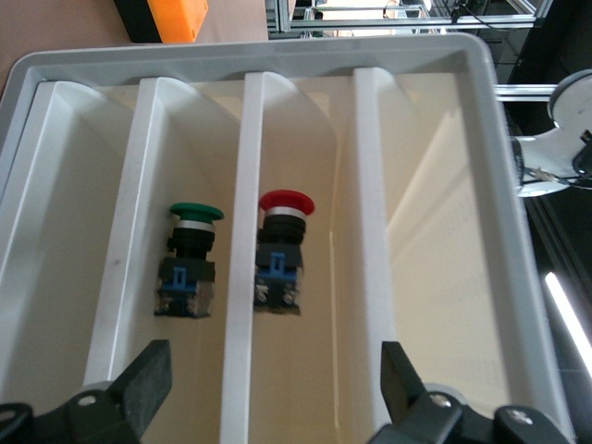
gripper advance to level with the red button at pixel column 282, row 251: 67 millimeters
